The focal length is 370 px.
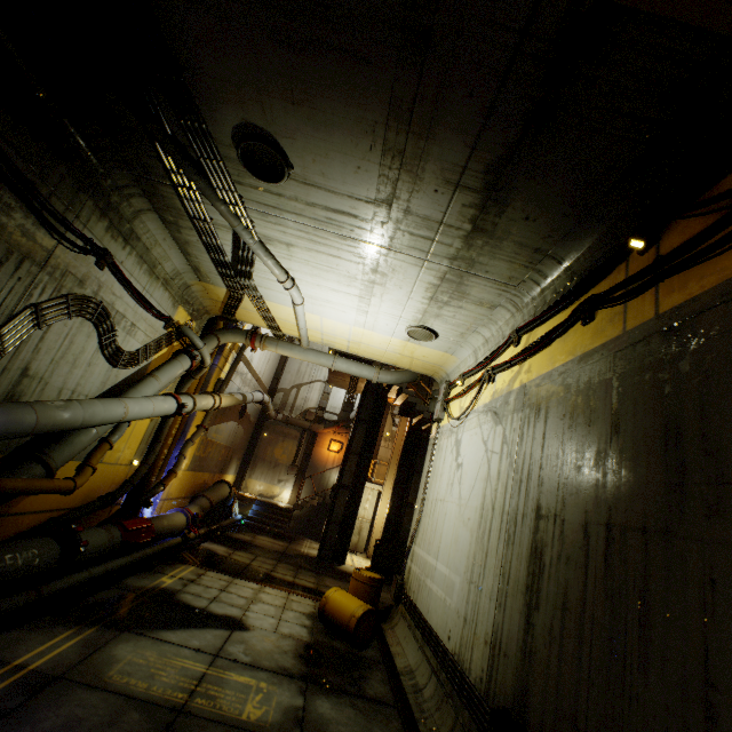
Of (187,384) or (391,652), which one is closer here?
(391,652)

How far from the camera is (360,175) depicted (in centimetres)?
532

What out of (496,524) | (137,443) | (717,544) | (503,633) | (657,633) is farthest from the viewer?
(137,443)

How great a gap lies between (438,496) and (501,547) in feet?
12.2

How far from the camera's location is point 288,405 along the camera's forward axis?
930 inches

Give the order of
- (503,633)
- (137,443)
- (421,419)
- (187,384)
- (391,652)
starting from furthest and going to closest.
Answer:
(421,419) → (187,384) → (137,443) → (391,652) → (503,633)

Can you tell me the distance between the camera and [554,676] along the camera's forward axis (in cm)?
366

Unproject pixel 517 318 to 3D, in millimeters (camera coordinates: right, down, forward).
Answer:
(2989, -936, 7219)

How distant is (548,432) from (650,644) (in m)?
2.56

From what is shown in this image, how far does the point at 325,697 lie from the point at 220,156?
8.36 m

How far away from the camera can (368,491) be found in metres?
20.7

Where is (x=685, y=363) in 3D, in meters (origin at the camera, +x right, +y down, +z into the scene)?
(2.80, -0.03, 3.20)

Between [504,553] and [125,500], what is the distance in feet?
34.2

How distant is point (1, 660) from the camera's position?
4.39 m

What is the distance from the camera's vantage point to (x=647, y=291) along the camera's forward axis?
3.92m

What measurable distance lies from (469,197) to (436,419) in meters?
7.00

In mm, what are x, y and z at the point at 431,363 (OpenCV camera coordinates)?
(2019, -88, 11234)

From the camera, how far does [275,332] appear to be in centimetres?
1198

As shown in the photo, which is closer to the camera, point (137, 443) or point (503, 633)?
point (503, 633)

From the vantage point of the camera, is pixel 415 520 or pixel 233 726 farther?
pixel 415 520

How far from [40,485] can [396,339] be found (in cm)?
795

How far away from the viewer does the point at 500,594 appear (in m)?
5.06

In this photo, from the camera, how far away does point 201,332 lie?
12375 millimetres
